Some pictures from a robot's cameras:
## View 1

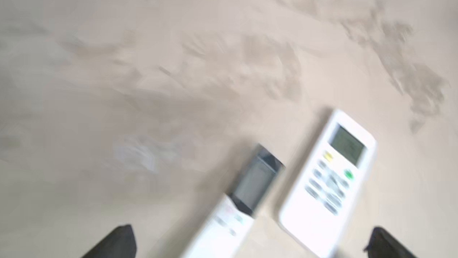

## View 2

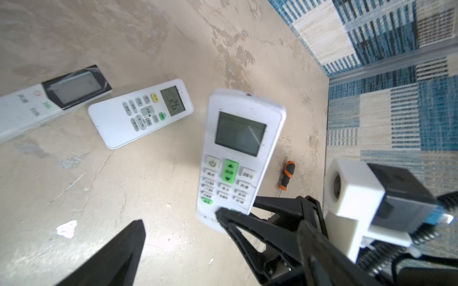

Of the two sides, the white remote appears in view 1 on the right.
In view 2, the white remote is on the left.
